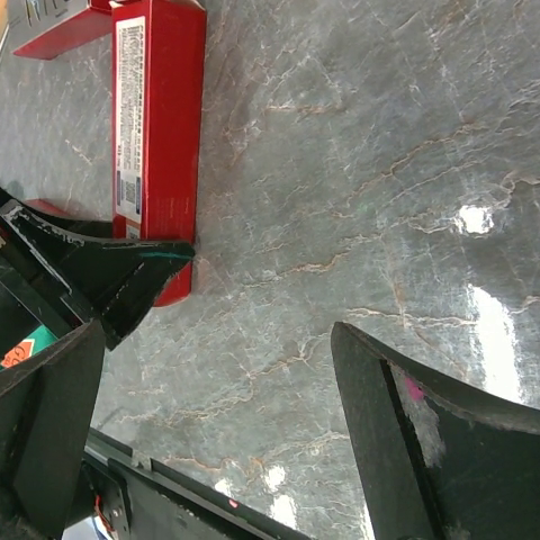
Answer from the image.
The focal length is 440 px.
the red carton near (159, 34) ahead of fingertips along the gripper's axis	18.0 centimetres
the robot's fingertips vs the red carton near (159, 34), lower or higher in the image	lower
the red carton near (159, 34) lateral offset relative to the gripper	left by 3.3 centimetres
